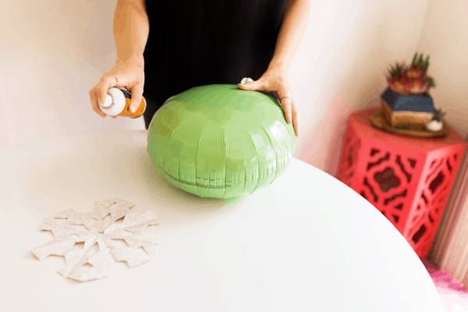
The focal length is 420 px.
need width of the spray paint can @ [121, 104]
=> ~0.06 meters
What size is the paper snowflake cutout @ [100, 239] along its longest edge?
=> ~0.27 meters
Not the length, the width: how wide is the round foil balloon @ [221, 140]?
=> ~0.34 meters
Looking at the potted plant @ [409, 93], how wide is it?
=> ~0.19 meters
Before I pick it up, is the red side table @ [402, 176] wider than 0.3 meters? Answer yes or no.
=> yes
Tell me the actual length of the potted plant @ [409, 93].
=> ~0.29 meters
